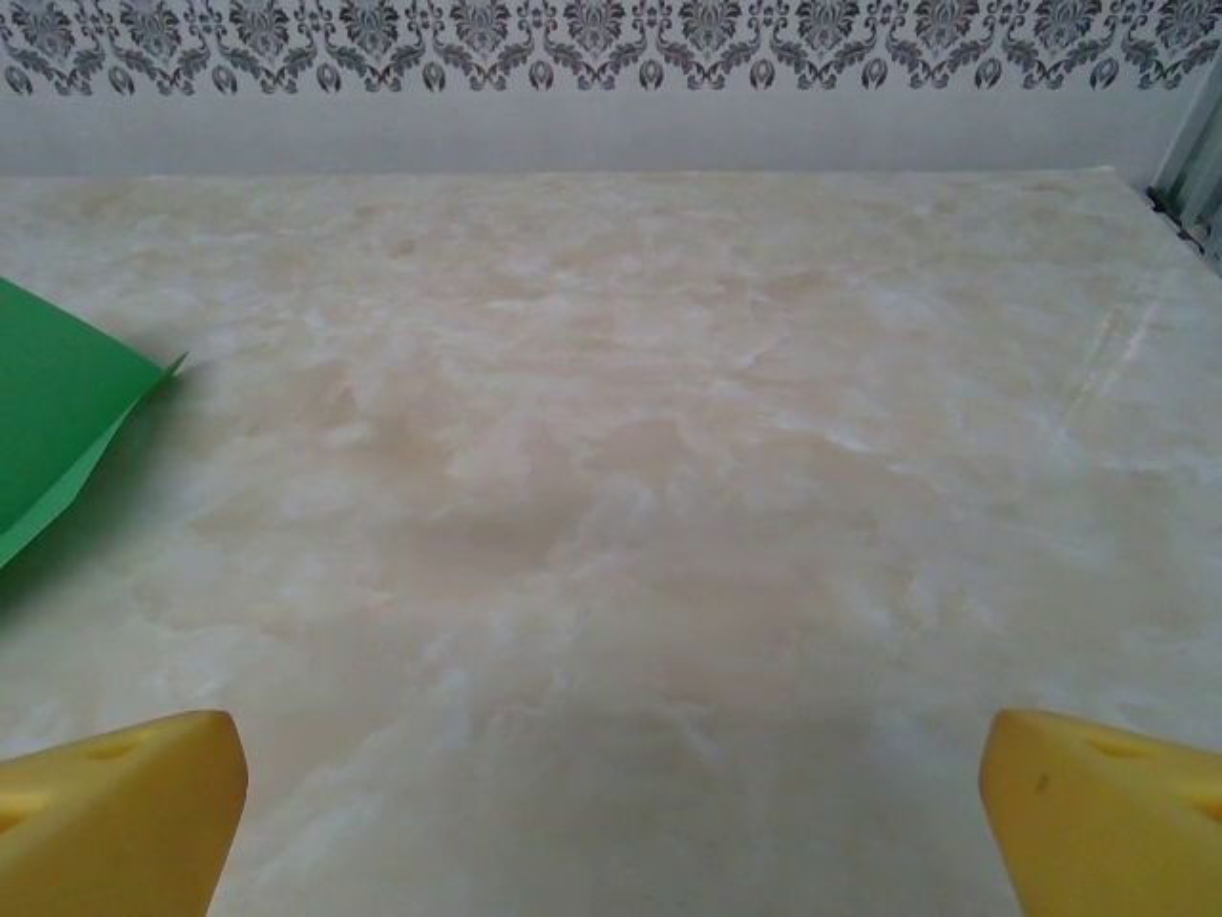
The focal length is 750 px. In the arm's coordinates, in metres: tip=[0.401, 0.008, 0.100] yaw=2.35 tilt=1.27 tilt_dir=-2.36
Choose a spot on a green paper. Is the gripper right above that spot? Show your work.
Green paper: at (73, 383)
Where the gripper would land: below the picture
Offset right in the picture ≈ -0.187 m
Offset up in the picture ≈ 0.165 m
Picture right, in the arm's axes = (cos(yaw), sin(yaw)) = (cos(2.35), sin(2.35)) = (-0.703, 0.711)
Picture up, in the arm's axes = (-sin(yaw), cos(yaw)) = (-0.711, -0.703)
Move = offset right × picture right + offset up × picture up = -0.187 × (-0.703, 0.711) + 0.165 × (-0.711, -0.703) = (0.014, -0.249) m
New position = tip + move = (0.401, 0.008) + (0.014, -0.249) = (0.415, -0.241) m
Distance to move = √(0.014² + (-0.249)²) = 0.249 m
Lined up (within 0.02 m)? 0.249 ≥ 0.02, so no
